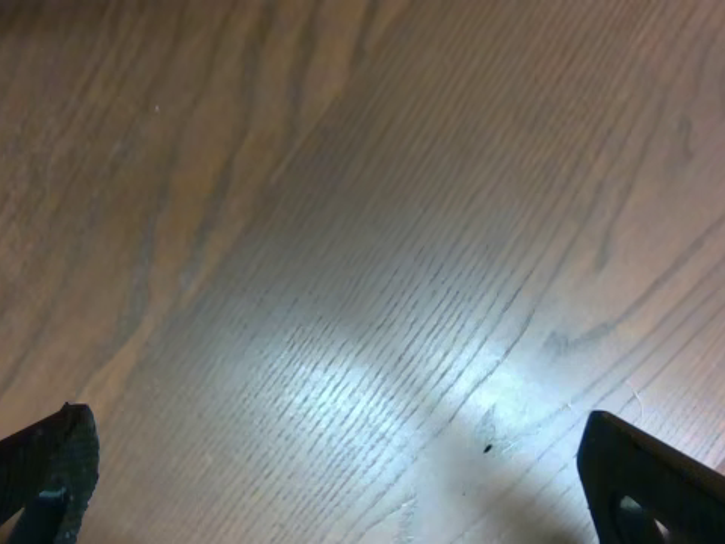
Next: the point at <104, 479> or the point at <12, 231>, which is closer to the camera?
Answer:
the point at <12, 231>
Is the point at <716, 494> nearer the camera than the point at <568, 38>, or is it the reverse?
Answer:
the point at <716, 494>
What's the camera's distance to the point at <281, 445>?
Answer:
27.0 cm
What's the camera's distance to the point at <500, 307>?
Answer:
27.9 cm
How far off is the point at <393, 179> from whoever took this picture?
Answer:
24.5 cm
